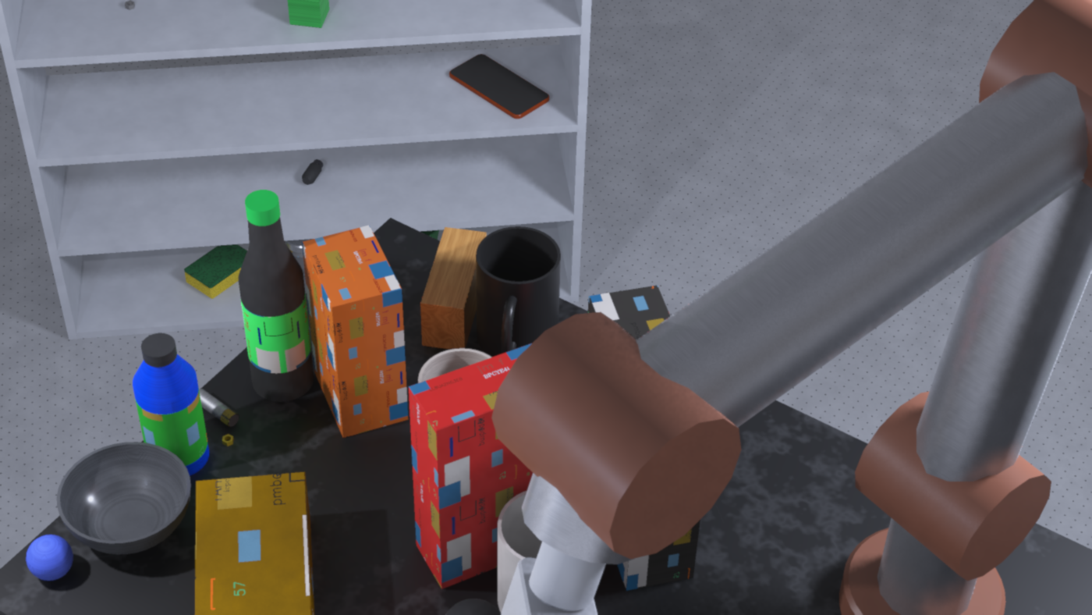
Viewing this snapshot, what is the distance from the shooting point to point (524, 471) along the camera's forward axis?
1.555 m

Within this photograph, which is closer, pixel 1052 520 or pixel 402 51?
pixel 1052 520

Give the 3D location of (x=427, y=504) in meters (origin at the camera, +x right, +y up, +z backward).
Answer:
(-0.102, -0.169, -1.564)

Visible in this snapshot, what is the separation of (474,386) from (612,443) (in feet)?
1.422

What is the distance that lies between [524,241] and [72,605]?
54.9 cm

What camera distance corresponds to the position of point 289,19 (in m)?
2.620

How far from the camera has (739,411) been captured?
113.2 cm

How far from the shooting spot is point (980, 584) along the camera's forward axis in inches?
62.26

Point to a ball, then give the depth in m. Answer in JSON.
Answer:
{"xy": [49, 557], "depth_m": 1.584}

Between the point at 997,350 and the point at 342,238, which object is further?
the point at 342,238

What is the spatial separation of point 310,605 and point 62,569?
237mm

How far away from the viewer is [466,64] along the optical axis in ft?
9.355

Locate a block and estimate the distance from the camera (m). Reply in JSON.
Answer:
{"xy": [451, 290], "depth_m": 1.797}

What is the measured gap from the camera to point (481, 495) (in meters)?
1.549

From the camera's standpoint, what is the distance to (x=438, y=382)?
1.502m

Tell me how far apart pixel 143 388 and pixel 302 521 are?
7.51 inches

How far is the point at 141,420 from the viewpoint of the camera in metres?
1.656

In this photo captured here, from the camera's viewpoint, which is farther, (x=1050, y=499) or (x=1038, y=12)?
(x=1050, y=499)

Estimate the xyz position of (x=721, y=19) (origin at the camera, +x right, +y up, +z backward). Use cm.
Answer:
(34.5, 56.6, -360.2)
